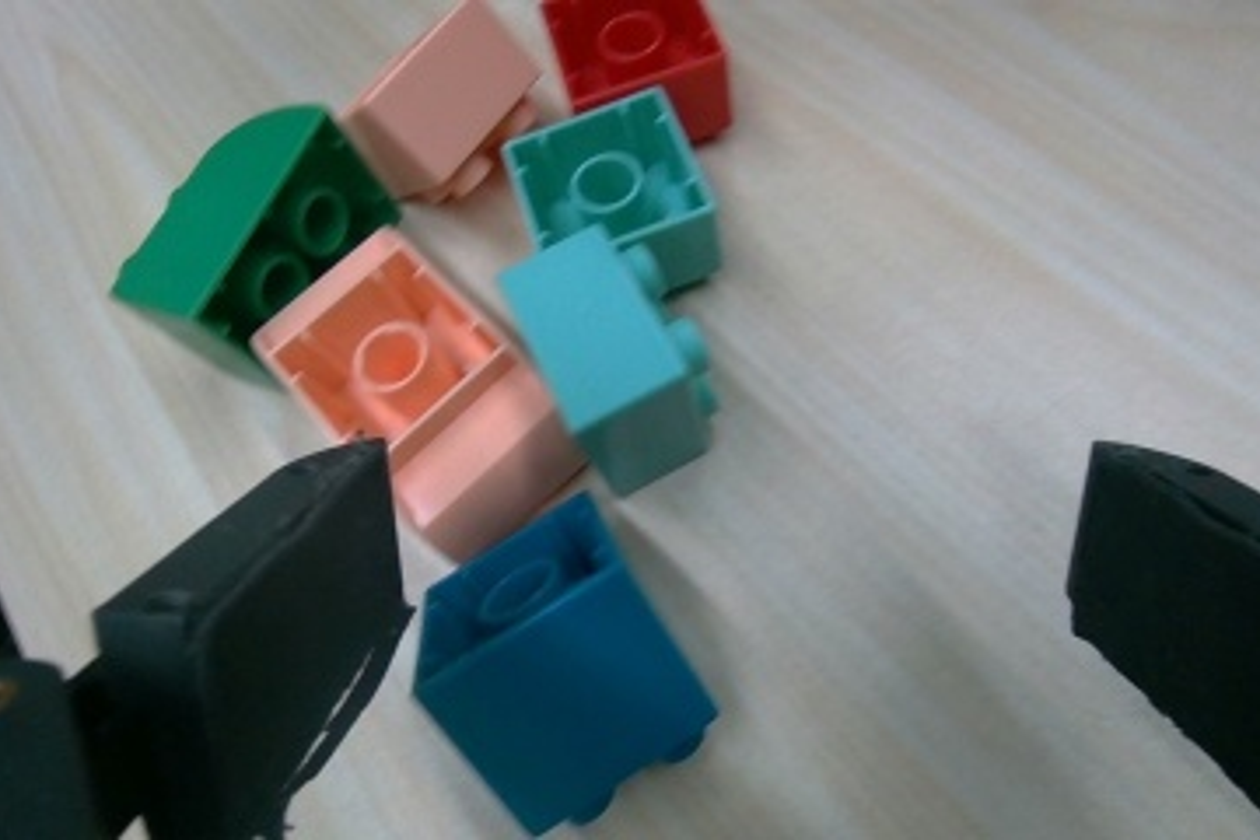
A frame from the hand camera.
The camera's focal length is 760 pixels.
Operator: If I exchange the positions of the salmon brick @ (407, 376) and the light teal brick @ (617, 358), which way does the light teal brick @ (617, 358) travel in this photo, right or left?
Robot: Left.
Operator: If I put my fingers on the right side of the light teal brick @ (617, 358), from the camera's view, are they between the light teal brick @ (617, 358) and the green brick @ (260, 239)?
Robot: No.
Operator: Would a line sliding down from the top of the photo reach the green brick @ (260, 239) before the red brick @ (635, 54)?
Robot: No.
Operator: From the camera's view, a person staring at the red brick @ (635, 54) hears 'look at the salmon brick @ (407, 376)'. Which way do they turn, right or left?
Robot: Left.
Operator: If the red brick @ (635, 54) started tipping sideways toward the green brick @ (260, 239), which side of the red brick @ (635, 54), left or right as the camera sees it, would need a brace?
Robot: Left.
